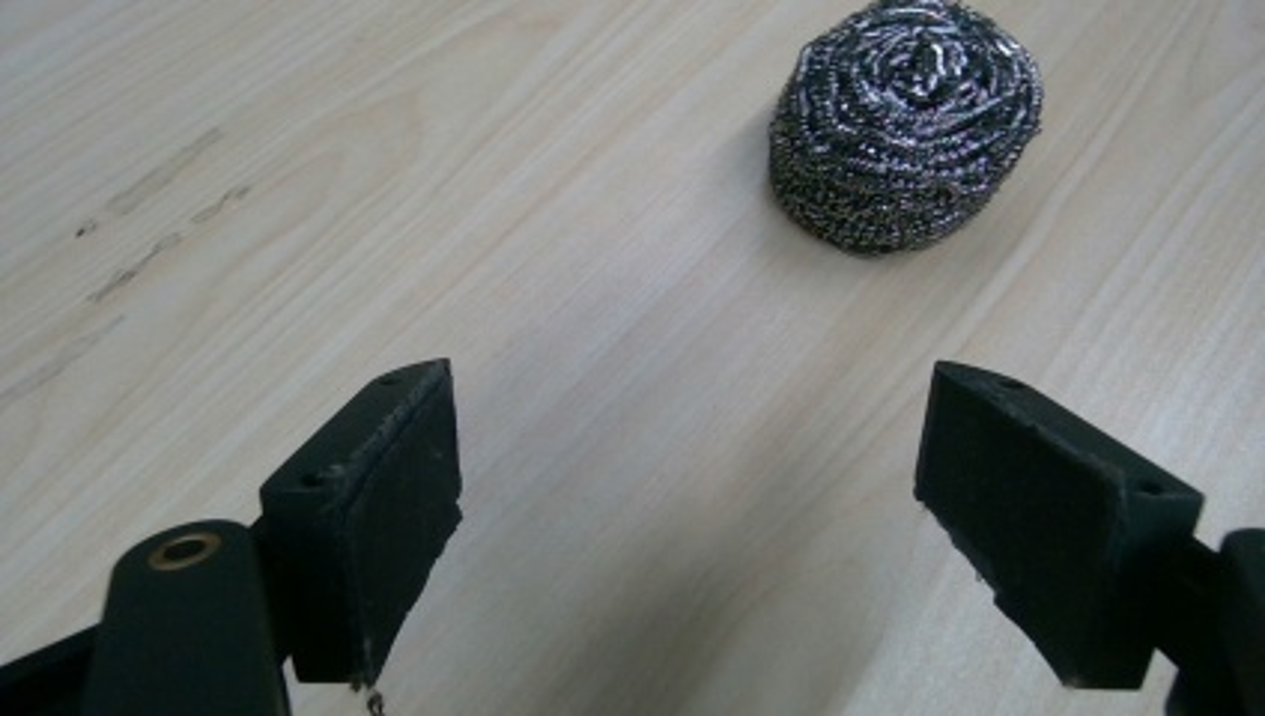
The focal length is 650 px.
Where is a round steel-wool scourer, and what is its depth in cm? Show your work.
Pixel: (908, 117)
Opposite edges: (799, 55), (995, 192)
Size in pixels = √((995 - 799)² + (192 - 55)²) = 239 px
Physical size ≈ 5.5 cm
Distance from the camera = focal length · physical size / size in pixels = 650 · 5.5 / 239 = 15.0 cm
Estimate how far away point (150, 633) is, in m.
0.053
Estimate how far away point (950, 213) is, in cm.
15.0
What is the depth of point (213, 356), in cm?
17.0
